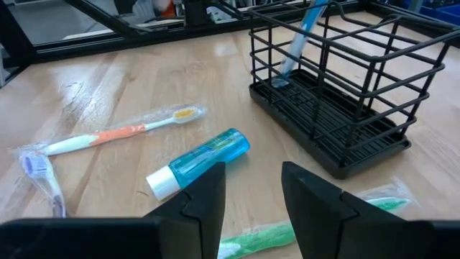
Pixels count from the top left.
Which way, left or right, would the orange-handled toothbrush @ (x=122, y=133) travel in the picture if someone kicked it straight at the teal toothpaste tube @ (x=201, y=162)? Right
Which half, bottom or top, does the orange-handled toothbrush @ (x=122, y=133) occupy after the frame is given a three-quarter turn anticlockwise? Top
